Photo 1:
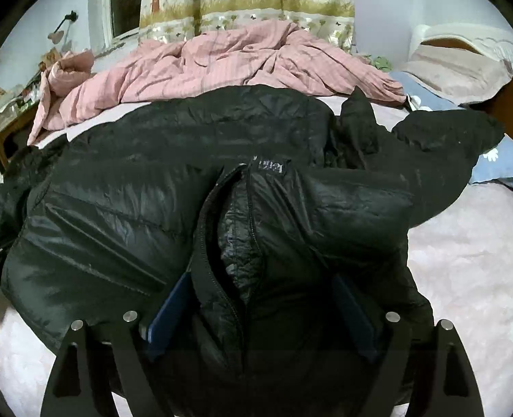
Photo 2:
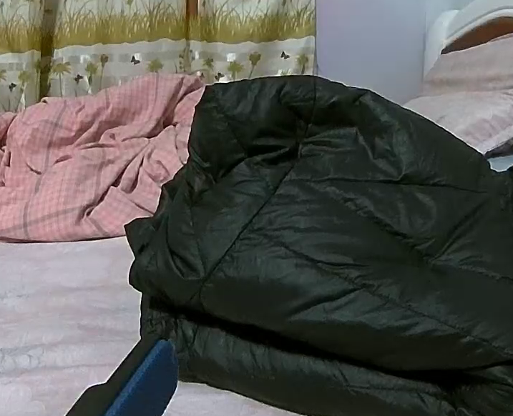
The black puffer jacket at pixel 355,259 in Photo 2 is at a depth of 22.5 cm.
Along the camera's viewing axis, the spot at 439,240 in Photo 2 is 23.4 cm out.
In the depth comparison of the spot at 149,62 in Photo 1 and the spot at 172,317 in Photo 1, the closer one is the spot at 172,317 in Photo 1.
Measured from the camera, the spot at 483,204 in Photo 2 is 24.8 cm away.
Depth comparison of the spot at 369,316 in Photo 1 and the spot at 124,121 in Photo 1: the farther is the spot at 124,121 in Photo 1.
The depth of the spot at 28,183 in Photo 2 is 62.5 cm.
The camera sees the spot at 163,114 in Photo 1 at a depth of 27.6 cm.
